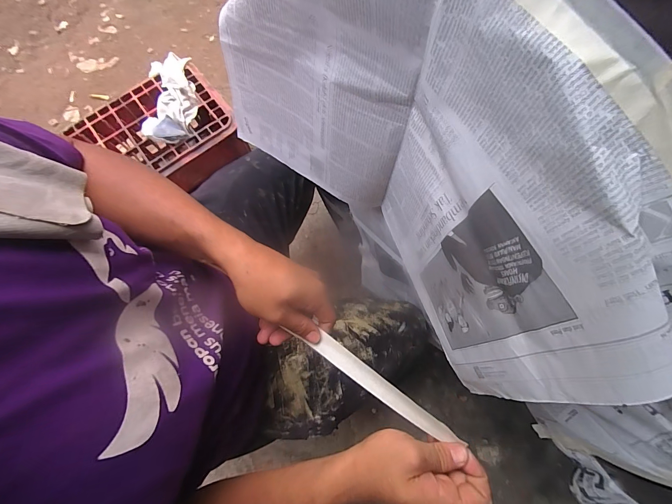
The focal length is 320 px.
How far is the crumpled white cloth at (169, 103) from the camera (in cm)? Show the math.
Edges: (172, 52), (158, 142)
Real size ~ 22.6 cm
Apparent size = sqrt((172 - 158)**2 + (142 - 52)**2) = 91 px
Distance from the camera = focal length * real size / apparent size = 320 * 22.6 / 91 = 79.5 cm
